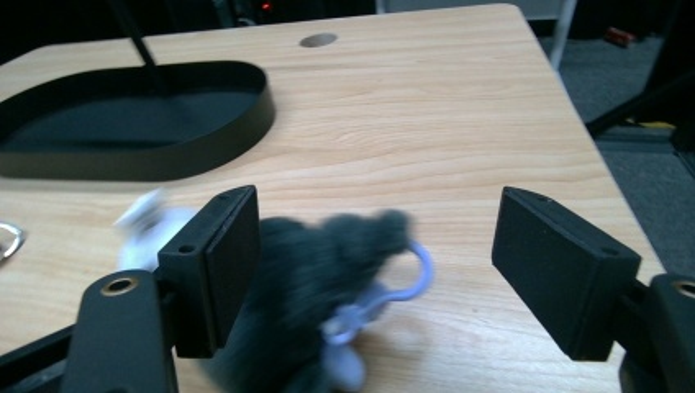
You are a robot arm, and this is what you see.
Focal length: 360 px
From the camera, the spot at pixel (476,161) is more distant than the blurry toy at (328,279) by 126 mm.
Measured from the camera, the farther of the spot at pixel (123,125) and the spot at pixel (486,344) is the spot at pixel (123,125).
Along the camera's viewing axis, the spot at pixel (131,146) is 319 mm out.
